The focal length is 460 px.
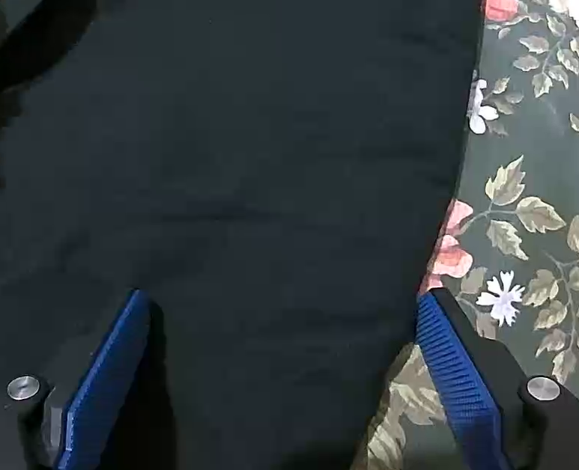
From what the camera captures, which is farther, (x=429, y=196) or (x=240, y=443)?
(x=429, y=196)

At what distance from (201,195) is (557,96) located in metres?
0.131

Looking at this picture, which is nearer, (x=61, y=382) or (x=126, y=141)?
(x=61, y=382)

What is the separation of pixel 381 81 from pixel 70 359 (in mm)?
122

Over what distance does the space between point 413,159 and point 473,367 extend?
7.4 cm

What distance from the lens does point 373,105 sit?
0.465ft

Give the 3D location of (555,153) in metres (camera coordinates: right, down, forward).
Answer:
(0.092, -0.026, 0.139)

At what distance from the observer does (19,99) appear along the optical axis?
0.565 feet

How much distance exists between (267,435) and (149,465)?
0.106 feet

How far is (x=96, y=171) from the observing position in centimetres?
14.7

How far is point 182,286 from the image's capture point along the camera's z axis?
128 millimetres

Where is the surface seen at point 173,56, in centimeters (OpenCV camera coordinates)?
(-4.3, -6.6, 15.9)

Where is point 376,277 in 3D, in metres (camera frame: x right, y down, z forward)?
(0.023, 0.012, 0.123)

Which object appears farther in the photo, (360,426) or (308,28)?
(308,28)

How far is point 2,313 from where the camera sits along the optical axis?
13.6 centimetres

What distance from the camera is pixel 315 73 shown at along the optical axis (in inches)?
5.80

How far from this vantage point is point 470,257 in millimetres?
131

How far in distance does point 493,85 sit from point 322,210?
8.3cm

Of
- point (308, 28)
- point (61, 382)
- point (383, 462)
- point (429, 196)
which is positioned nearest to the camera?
point (61, 382)

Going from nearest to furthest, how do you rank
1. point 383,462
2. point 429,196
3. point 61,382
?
point 61,382
point 383,462
point 429,196

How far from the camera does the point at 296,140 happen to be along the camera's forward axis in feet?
0.463

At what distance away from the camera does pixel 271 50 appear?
153 mm

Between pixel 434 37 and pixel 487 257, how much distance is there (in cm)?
8.0
